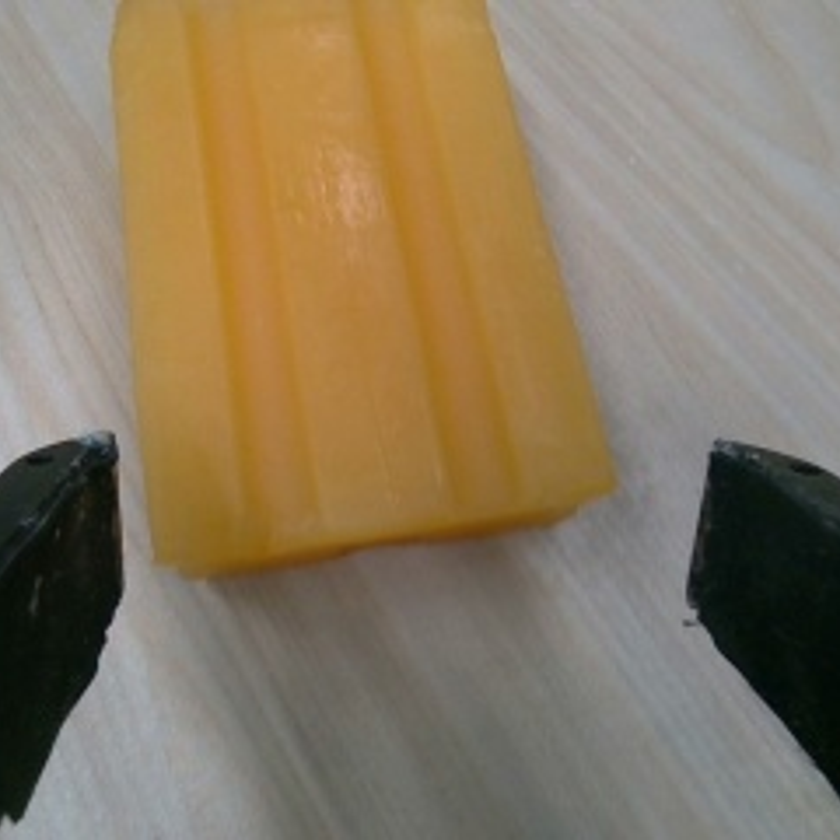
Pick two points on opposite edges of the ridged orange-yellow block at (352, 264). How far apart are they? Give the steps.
True size: about 7.1 cm
Edges: (132, 292), (549, 240)
Size in the image = sqrt((549 - 132)^2 + (292 - 240)^2) = 420 px
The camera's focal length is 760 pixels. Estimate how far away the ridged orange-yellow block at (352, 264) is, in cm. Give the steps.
Distance from the camera = focal length * true size / size in the image = 760 * 7.1 / 420 = 12.8 cm
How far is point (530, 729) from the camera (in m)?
0.133
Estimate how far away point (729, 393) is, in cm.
14.7
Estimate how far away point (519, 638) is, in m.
0.138
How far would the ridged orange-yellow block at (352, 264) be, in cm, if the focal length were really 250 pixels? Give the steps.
Distance from the camera = focal length * true size / size in the image = 250 * 7.1 / 420 = 4.2 cm
